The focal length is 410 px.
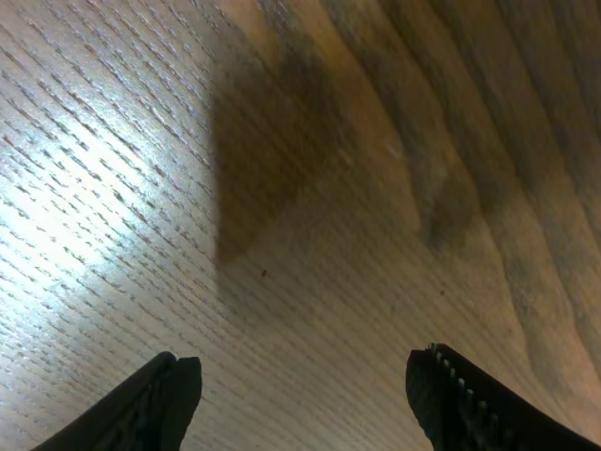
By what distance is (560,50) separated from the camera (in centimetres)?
10.1

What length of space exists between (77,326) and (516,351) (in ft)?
0.478

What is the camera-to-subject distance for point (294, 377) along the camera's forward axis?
13.7cm

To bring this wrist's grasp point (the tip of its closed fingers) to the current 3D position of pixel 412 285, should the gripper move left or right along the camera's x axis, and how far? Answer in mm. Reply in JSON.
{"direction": "right", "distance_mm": 36}

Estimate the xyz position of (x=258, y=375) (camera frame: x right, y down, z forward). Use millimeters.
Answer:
(-14, 50, 134)

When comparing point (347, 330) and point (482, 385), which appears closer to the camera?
point (482, 385)

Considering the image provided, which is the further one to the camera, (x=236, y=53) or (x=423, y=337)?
(x=423, y=337)

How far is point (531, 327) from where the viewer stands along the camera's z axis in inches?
5.51

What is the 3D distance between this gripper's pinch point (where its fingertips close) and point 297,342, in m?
0.035

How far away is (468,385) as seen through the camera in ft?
0.240

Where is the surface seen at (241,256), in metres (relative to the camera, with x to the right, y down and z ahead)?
(-0.017, 0.009, 0.115)

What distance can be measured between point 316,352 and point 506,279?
0.215 ft

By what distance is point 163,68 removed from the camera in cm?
9.2

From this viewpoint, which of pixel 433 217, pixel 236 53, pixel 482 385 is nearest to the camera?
pixel 482 385

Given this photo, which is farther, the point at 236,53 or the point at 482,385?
the point at 236,53

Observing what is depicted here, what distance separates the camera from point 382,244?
0.119 m

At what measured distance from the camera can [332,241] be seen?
11.6 cm

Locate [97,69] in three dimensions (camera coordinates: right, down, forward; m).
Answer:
(-0.046, -0.035, 0.090)

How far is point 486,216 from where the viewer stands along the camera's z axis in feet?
0.390

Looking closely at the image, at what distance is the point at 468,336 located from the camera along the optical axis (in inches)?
5.43

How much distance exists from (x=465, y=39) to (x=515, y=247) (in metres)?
0.064

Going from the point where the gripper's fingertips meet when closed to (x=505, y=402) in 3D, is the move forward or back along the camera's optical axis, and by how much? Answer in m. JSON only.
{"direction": "back", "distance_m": 0.029}

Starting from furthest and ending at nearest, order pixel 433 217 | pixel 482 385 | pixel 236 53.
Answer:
pixel 433 217
pixel 236 53
pixel 482 385

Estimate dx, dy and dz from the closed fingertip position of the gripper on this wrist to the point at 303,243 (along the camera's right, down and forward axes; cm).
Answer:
(0.2, -2.9, 2.0)

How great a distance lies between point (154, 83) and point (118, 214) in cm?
3.5

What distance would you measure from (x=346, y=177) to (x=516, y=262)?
63 mm

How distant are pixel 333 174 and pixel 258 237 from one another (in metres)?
0.027
